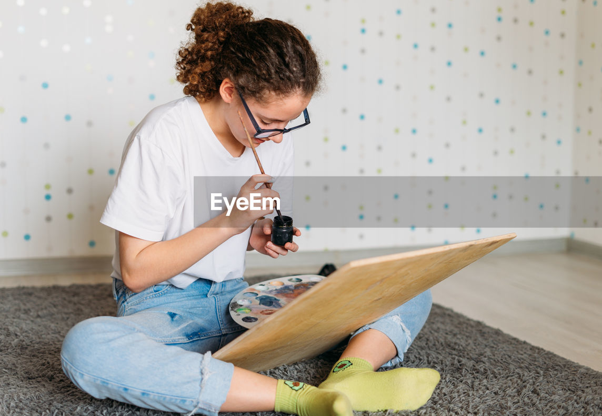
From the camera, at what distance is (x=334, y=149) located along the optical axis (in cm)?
278

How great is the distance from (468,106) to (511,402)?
196 cm

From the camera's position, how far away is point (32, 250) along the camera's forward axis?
8.16 feet

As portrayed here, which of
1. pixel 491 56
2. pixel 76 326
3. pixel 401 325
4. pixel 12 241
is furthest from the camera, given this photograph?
pixel 491 56

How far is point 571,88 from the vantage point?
3104 mm

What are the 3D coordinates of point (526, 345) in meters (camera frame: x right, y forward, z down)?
(0.61, 1.63, 0.37)

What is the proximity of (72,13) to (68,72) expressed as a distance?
0.77ft

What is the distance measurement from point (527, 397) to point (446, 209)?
175 centimetres

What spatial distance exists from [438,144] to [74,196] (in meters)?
1.68

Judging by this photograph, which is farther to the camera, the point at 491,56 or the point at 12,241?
the point at 491,56

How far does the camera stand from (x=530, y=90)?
9.95 ft

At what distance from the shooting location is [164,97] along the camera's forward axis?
254 cm

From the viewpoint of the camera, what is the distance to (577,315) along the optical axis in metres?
1.98

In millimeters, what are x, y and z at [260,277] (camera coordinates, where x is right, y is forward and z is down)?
(-165, 2449, 283)

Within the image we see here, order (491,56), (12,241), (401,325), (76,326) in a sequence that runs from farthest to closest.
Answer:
(491,56)
(12,241)
(401,325)
(76,326)

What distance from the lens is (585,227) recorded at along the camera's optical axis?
3.04 metres

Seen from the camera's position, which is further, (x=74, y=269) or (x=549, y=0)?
(x=549, y=0)

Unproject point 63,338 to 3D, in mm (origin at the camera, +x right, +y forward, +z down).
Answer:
(-656, 1663, 361)

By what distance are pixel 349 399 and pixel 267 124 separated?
0.58 meters

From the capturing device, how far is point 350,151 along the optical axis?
2.80m

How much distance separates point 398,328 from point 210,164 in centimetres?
57

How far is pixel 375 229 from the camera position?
288cm
